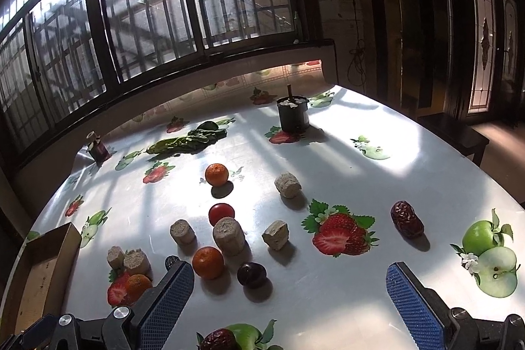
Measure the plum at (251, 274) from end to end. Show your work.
Actual size ~ 2.6 cm
Endpoints: (247, 262), (256, 289)
Size in the image = sqrt((256 - 247)**2 + (289 - 262)**2) = 28 px
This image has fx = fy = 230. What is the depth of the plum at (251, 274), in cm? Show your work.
Distance from the camera = focal length * actual size / size in the image = 230 * 2.6 / 28 = 21.4 cm
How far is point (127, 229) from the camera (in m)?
0.291
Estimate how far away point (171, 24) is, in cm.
96.7
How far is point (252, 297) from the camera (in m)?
0.198
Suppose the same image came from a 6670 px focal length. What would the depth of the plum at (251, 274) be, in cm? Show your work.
Distance from the camera = focal length * actual size / size in the image = 6670 * 2.6 / 28 = 619.4 cm
